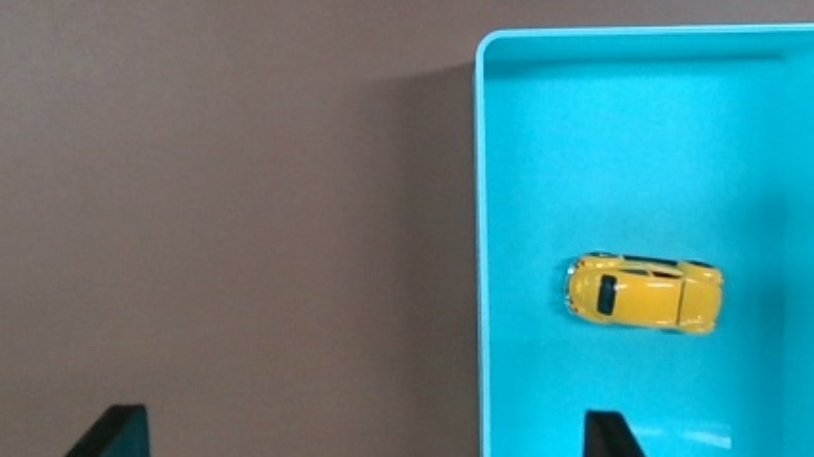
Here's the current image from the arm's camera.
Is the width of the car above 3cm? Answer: yep
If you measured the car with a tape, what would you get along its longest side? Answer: around 10.3cm
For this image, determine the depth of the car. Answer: around 49.2cm
